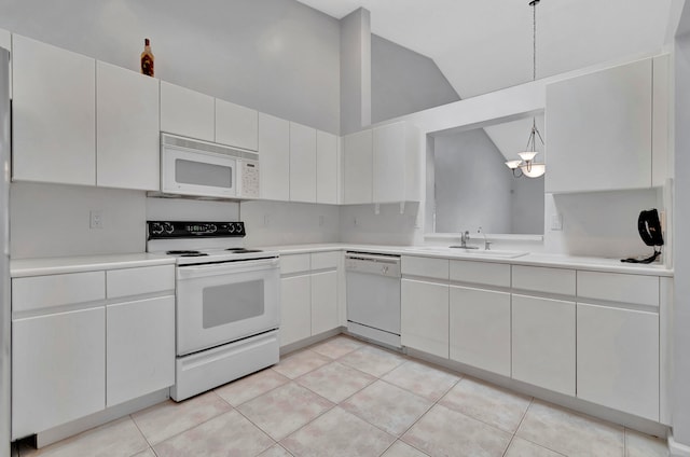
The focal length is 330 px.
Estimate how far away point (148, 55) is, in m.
2.422
